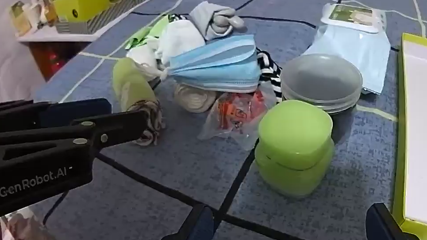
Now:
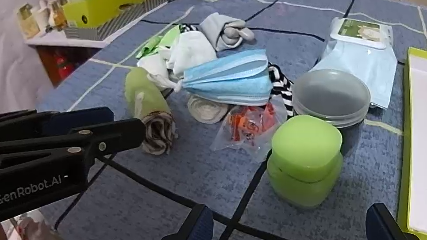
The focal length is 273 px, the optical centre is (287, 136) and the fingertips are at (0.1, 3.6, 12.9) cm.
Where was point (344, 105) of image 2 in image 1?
[334, 90]
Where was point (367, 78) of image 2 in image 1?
[359, 63]
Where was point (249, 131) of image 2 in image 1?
[238, 118]
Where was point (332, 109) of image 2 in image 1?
[322, 94]
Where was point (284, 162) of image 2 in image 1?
[273, 150]
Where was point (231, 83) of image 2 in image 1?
[218, 70]
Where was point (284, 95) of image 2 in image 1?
[274, 82]
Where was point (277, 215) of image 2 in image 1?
[266, 205]
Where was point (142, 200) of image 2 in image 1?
[129, 193]
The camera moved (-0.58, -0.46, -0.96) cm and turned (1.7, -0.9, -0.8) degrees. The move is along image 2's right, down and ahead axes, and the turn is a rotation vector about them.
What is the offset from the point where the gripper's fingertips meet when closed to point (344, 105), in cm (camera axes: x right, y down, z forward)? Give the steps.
Match in image 1: (334, 90)
Lens distortion: small
With the camera's turn undone = (334, 90) rotated by (-1.7, 0.9, 0.8) degrees = (339, 99)
Parallax in y = 99 - 105 = -6 px, too small to triangulate
Depth ~ 22.6 cm
Right of the camera = (x - centre x) * depth / focal length = (344 - 287) * 22.6 / 273 = 4.7 cm
Down from the camera = (y - centre y) * depth / focal length = (105 - 136) * 22.6 / 273 = -2.6 cm
Offset = (right, down, depth) - fingertips = (4.7, -2.6, 22.6) - (0.1, 3.6, 12.9) = (4.6, -6.2, 9.7) cm
Is that point where the fingertips would close? no
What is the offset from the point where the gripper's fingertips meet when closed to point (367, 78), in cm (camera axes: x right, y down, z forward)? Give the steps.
Match in image 1: (359, 63)
Lens distortion: small
With the camera's turn undone = (359, 63) rotated by (-1.7, 0.9, 0.8) degrees = (364, 72)
Parallax in y = 72 - 78 = -6 px, too small to triangulate
Depth ~ 27.0 cm
Right of the camera ~ 8.3 cm
Down from the camera ~ -6.0 cm
Offset = (right, down, depth) - fingertips = (8.3, -6.0, 27.0) - (0.1, 3.6, 12.9) = (8.2, -9.6, 14.1) cm
Is that point where the fingertips would close? no
